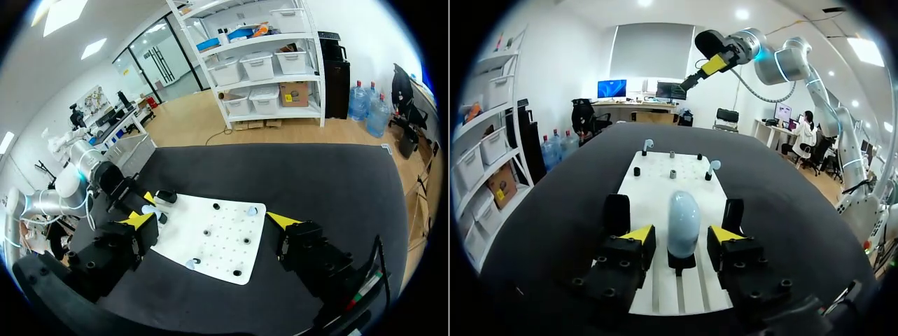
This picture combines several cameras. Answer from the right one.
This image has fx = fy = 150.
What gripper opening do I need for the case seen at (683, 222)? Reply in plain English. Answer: Side to side, the width of the case seen at (683, 222) is about 23 mm.
